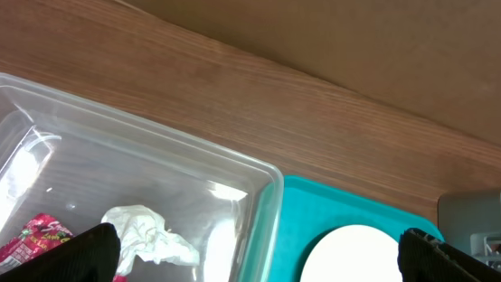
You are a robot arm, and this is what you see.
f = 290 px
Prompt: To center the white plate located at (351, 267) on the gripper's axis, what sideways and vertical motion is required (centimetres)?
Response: right 12.8 cm, down 27.3 cm

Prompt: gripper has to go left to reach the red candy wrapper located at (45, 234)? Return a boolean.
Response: true

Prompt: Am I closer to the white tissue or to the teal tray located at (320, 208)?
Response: the white tissue

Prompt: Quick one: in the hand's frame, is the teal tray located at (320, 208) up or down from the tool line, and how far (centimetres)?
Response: down 21.2 cm

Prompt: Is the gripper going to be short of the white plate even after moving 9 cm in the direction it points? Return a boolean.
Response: true

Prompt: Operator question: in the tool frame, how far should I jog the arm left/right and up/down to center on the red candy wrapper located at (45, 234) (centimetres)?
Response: left 22.5 cm, down 15.4 cm

